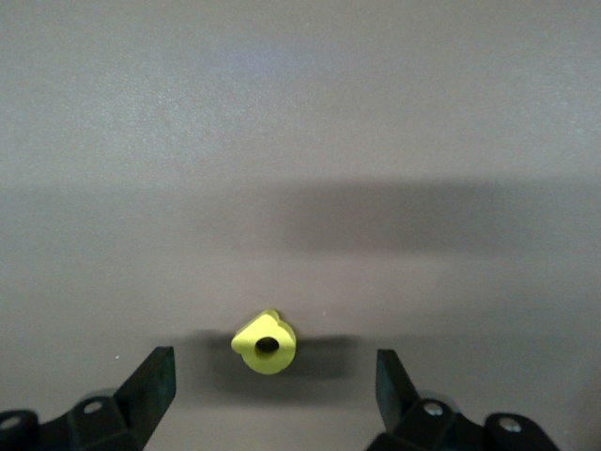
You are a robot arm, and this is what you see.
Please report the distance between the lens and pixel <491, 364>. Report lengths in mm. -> 164 millimeters
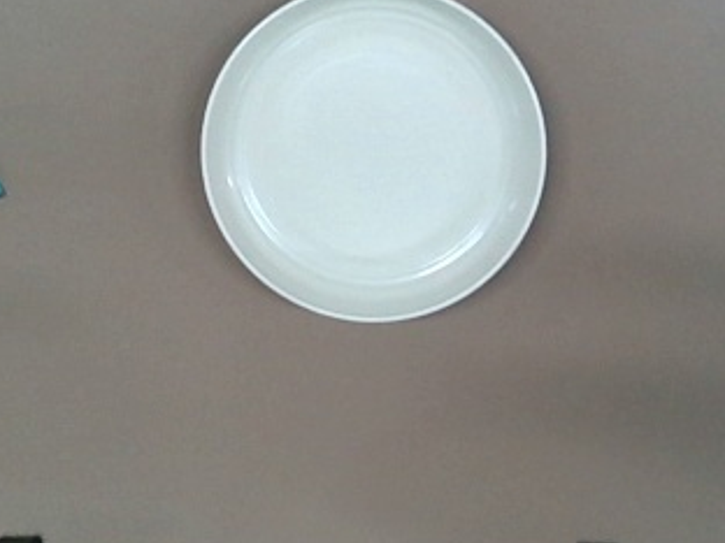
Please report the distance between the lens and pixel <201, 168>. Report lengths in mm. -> 547 millimeters
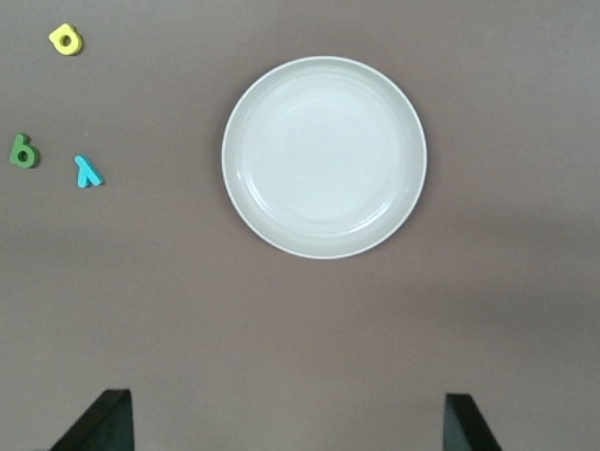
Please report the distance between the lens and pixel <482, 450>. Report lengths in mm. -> 116 millimeters
